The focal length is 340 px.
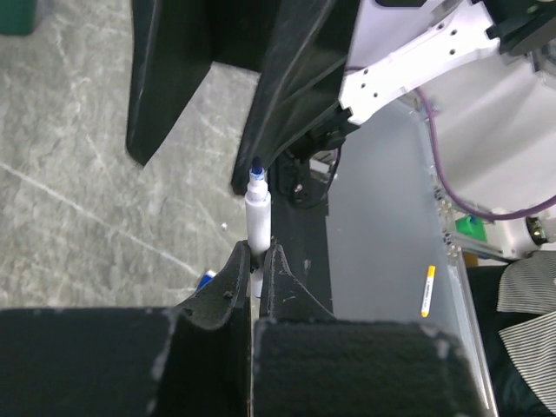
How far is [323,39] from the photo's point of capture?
5.60 inches

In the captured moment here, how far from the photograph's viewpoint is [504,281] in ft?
3.090

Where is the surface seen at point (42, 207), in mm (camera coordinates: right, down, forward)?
(-255, -4, 366)

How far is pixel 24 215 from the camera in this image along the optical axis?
0.354m

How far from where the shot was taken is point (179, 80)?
149mm

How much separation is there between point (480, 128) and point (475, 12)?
925mm

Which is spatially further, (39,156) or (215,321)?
(39,156)

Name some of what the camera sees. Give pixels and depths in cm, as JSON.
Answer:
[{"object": "thin white pen", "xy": [258, 213], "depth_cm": 12.5}, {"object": "yellow-capped pen", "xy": [426, 289], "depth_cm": 71.2}]

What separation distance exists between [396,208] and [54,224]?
63.3 centimetres

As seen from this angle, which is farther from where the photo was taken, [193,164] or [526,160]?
[526,160]

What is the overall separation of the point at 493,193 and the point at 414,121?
787mm

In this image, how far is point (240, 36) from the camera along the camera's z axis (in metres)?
0.165

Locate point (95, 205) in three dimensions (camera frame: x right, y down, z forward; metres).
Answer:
(-0.213, -0.006, 0.398)

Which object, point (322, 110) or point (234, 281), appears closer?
point (234, 281)

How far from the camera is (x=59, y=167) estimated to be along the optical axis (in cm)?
38.9

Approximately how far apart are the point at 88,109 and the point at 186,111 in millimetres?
135

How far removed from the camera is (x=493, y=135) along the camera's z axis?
1.209 m

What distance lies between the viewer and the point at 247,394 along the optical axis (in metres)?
0.081
